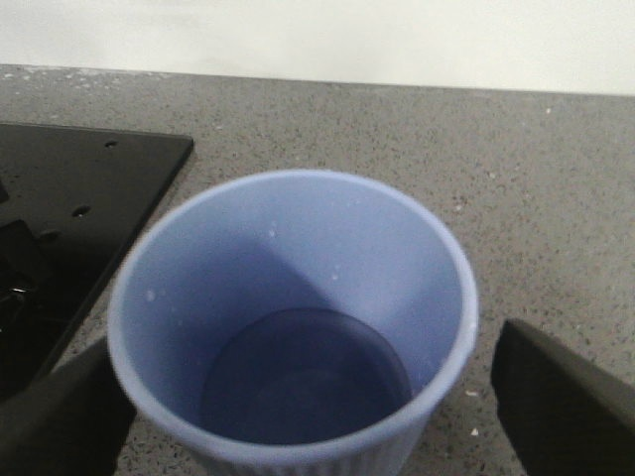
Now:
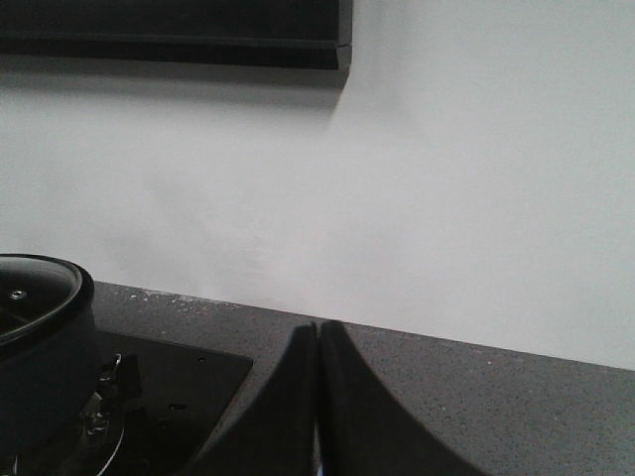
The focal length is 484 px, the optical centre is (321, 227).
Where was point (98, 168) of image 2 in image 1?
out of view
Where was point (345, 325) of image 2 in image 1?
[331, 86]
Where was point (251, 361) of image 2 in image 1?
[191, 141]
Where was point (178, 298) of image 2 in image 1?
[75, 73]
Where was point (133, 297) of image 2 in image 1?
[8, 76]
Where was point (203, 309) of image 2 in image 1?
[115, 83]
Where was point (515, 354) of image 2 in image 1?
[583, 98]
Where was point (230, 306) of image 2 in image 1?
[156, 77]
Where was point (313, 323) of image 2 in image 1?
[283, 88]
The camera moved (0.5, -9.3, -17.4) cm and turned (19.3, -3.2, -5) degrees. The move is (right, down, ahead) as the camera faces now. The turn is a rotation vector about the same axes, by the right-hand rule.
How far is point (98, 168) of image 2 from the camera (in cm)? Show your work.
Match in image 1: out of view, so can't triangulate
Depth by eye ≈ 58.9 cm
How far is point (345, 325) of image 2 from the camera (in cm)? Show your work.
Match in image 1: (331, 86)
Lens distortion: small
With the camera's turn undone = (331, 86) rotated by (-19.3, 3.2, 5) degrees = (362, 255)
Disparity in y = 255 − 325 = -70 px
Pixels from centre = 255 − 227 = 28 px
Depth = (focal length × move down − pixels from centre × move ahead) ÷ disparity = (484 × (-9.3) − 28 × (-17.4)) ÷ (-70) = (-4501.2 − (-487.2)) ÷ (-70) = -4014 ÷ (-70) = 57.3 cm
